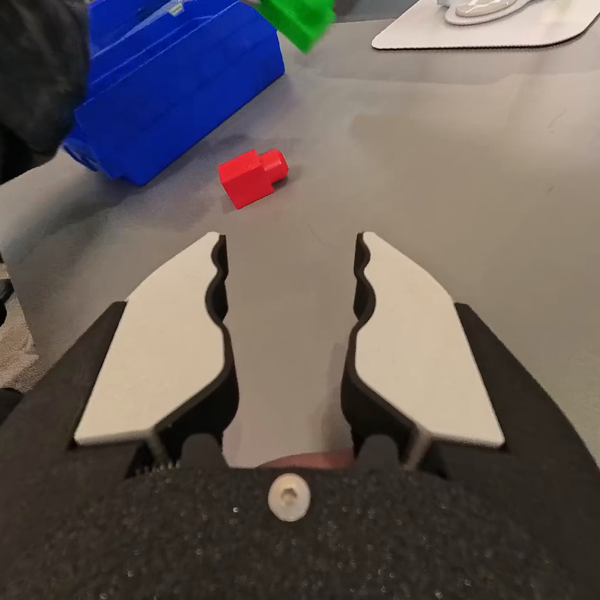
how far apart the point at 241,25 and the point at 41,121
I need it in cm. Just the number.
24.4
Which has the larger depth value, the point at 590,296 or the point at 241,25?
point at 241,25
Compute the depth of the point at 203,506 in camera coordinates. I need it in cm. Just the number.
5.2
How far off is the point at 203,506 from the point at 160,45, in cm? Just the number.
63.9
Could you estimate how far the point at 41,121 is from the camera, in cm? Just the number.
29.4
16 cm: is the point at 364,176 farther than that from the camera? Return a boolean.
true
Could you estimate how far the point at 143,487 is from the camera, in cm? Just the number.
5.3
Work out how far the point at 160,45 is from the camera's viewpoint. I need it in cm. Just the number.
48.3
